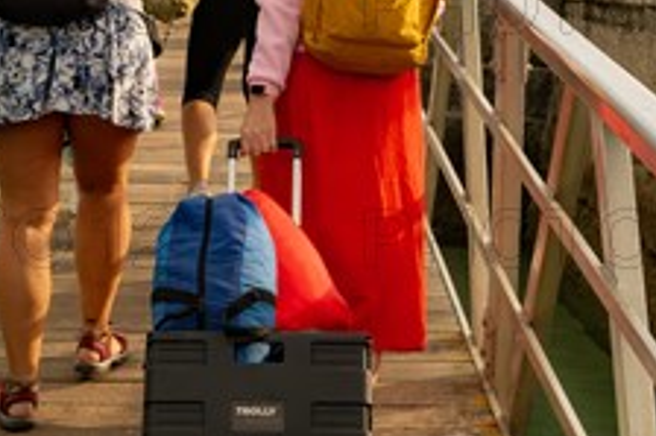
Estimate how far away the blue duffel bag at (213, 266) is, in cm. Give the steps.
Endpoints: (242, 194), (243, 359)
Actual size ≈ 30.9 cm
Size in pixels = √((243 − 242)² + (359 − 194)²) = 165 px
Focal length ≈ 1680 px
Distance from the camera = focal length × actual size ÷ size in pixels = 1680 × 30.9 ÷ 165 = 314.6 cm
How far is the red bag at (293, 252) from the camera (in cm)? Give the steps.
Endpoints: (261, 192), (292, 332)
Actual size ≈ 28.2 cm
Size in pixels = √((292 − 261)² + (332 − 192)²) = 143 px
Distance from the camera = focal length × actual size ÷ size in pixels = 1680 × 28.2 ÷ 143 = 331.3 cm
